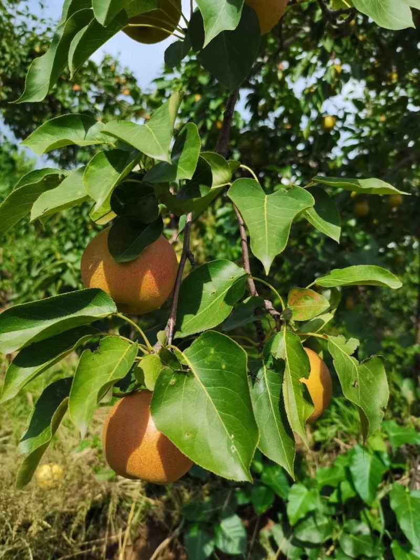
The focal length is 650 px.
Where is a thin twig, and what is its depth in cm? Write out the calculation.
Position in the image: (177, 283)
Endpoints: (156, 351), (192, 213)
Size in pixels = sqrt((192 - 156)^2 + (351 - 213)^2) = 143 px
Actual size ≈ 12.4 cm
Depth = focal length * actual size / size in pixels = 650 * 12.4 / 143 = 56.4 cm
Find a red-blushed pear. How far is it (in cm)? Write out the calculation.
Position in the image: (132, 275)
Endpoints: (81, 265), (174, 283)
Size in pixels = sqrt((174 - 81)^2 + (283 - 265)^2) = 95 px
Actual size ≈ 8.4 cm
Depth = focal length * actual size / size in pixels = 650 * 8.4 / 95 = 57.5 cm
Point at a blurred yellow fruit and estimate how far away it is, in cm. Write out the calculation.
Position in the image: (318, 384)
Endpoints: (315, 352), (318, 417)
Size in pixels = sqrt((318 - 315)^2 + (417 - 352)^2) = 65 px
Actual size ≈ 6.3 cm
Depth = focal length * actual size / size in pixels = 650 * 6.3 / 65 = 63.0 cm
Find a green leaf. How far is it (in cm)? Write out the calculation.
Position in the image: (217, 411)
Endpoints: (196, 339), (224, 476)
Size in pixels = sqrt((224 - 196)^2 + (476 - 339)^2) = 140 px
Actual size ≈ 10.5 cm
Depth = focal length * actual size / size in pixels = 650 * 10.5 / 140 = 48.8 cm
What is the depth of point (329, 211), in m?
0.591
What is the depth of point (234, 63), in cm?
59.5
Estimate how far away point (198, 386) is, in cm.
50.2
